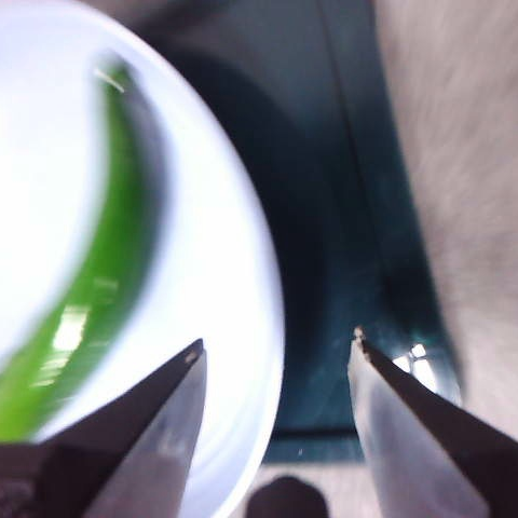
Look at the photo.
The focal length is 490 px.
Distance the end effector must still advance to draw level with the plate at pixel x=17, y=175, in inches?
~4.2 inches

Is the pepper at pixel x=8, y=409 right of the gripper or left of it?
left

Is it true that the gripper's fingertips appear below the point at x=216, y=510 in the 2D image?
no

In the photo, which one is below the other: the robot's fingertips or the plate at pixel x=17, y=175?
the robot's fingertips

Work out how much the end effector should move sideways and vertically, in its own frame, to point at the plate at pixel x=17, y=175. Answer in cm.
left 11.3 centimetres; up 2.9 centimetres

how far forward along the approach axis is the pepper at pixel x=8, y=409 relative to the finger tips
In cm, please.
~5.1 centimetres

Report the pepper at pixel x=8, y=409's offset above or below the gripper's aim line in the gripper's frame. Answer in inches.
down 2.0 inches

